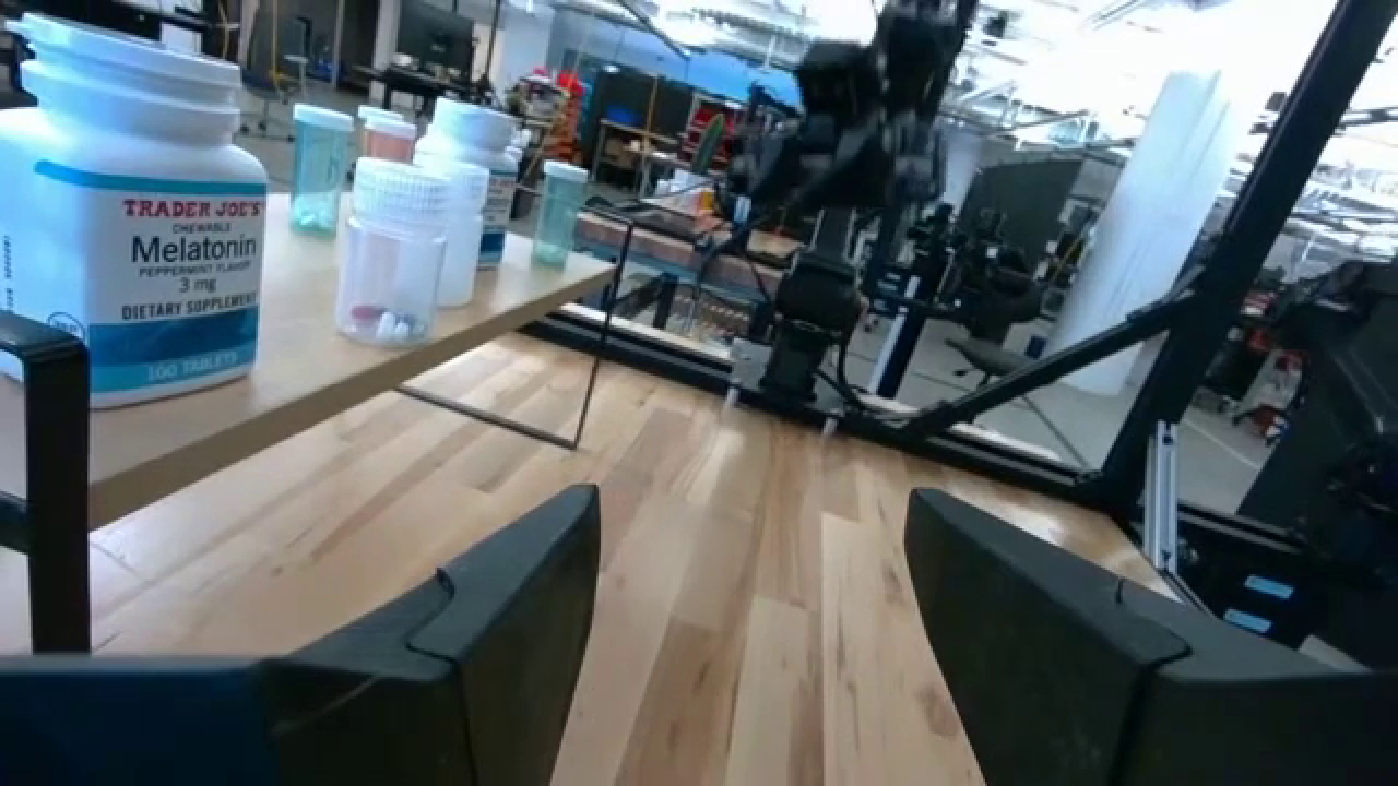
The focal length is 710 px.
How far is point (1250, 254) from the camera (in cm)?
64.6
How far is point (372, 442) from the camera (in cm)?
47.9
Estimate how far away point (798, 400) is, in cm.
74.8
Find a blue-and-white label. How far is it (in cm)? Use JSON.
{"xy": [138, 276], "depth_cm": 16.1}
